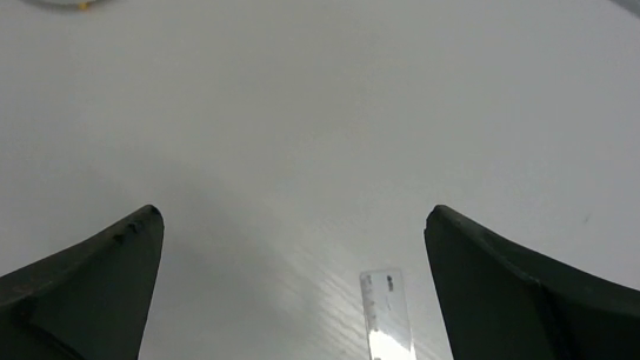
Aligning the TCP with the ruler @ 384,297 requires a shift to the right.
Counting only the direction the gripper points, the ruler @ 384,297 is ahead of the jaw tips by 2.7 inches.
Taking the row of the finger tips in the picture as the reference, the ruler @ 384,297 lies below it.
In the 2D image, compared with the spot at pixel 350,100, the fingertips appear lower.
